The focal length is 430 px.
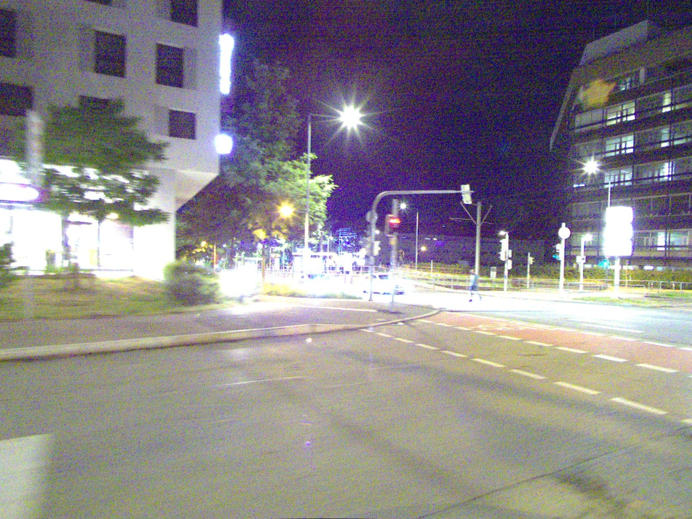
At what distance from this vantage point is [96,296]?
11.1 m

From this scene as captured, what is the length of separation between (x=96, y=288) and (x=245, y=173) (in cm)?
1845

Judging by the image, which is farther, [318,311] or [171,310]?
[318,311]

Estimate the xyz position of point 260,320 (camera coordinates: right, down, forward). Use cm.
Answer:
(-180, 122, 884)

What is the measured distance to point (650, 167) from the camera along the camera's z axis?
5148cm

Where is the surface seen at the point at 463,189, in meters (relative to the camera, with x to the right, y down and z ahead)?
(6.50, -3.73, 24.03)

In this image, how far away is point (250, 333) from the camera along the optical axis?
8.11m

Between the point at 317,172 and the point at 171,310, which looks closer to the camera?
the point at 171,310

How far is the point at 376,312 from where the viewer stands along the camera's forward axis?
12099 mm

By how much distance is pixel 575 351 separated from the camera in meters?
7.57

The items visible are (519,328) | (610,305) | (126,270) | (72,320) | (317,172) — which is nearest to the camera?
(72,320)

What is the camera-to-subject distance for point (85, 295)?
1107 cm

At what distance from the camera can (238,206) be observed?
100 ft

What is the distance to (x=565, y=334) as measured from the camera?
929 centimetres

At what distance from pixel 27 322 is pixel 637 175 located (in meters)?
60.7

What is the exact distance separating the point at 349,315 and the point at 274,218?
19061 mm

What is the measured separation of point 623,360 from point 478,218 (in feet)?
104

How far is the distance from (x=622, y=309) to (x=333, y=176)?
20.6m

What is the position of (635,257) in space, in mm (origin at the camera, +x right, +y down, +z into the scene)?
(34633, -207, 52479)

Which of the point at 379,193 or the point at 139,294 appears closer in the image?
the point at 139,294

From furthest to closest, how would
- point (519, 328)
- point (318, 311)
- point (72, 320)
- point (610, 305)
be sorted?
point (610, 305) → point (318, 311) → point (519, 328) → point (72, 320)

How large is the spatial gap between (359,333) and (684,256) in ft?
179

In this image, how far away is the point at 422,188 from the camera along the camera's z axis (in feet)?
73.1
